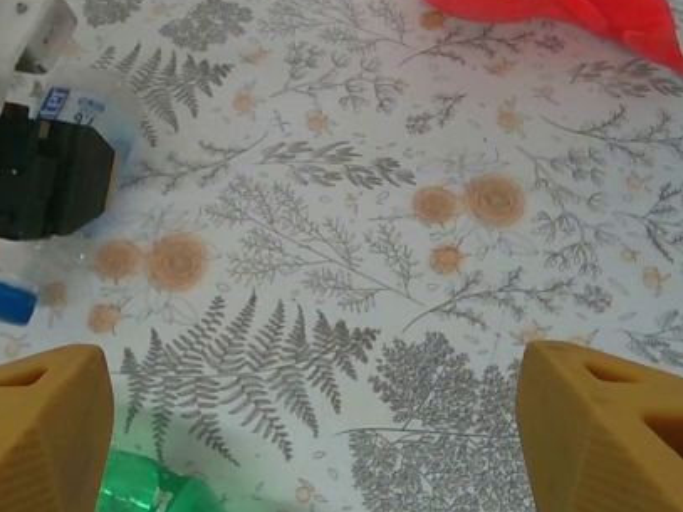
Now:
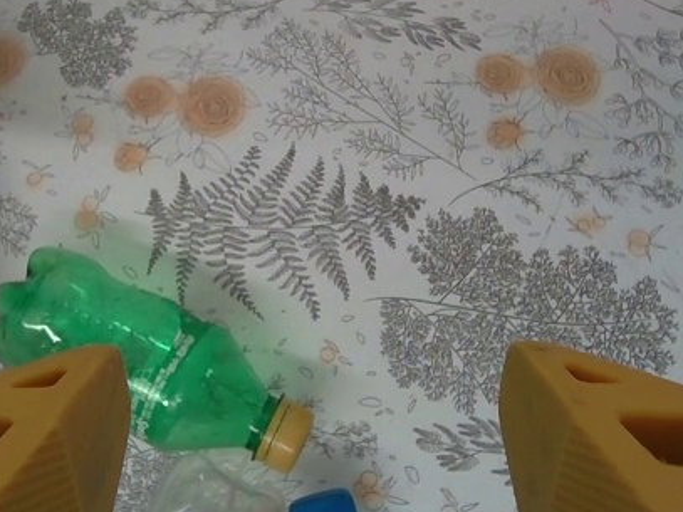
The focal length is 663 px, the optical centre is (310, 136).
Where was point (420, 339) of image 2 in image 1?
[389, 468]
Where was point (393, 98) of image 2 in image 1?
[341, 237]
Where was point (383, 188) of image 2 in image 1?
[340, 324]
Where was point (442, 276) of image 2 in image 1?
[403, 402]
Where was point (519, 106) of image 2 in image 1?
[455, 232]
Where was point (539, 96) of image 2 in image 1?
[472, 221]
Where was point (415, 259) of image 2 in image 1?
[376, 388]
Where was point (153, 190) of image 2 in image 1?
[126, 349]
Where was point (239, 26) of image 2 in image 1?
[196, 184]
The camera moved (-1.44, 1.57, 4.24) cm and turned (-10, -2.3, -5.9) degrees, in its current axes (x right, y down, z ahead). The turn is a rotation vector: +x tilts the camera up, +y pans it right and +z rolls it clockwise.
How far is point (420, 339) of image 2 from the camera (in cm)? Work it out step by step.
Match in image 1: (389, 468)
Lens distortion: small
Corrected for the turn = (389, 468) rotated by (10, 2.3, 5.9) degrees = (383, 342)
Parallax in x = 383 - 420 = -37 px
Pixels from centre = 383 - 310 = 73 px
Depth = (focal length * move right - pixels from centre * move ahead) / parallax = (663 * (-1.44) - 73 * 4.24) / (-37) = (-954.72 - 309.52) / (-37) = -1264.24 / (-37) = 34.2 cm
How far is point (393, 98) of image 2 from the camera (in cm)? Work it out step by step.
Match in image 1: (341, 237)
Lens distortion: small
Corrected for the turn = (341, 237) rotated by (10, 2.3, 5.9) degrees = (363, 125)
Parallax in x = 363 - 393 = -30 px
Pixels from centre = 363 - 310 = 53 px
Depth = (focal length * move right - pixels from centre * move ahead) / parallax = (663 * (-1.44) - 53 * 4.24) / (-30) = (-954.72 - 224.72) / (-30) = -1179.44 / (-30) = 39.3 cm
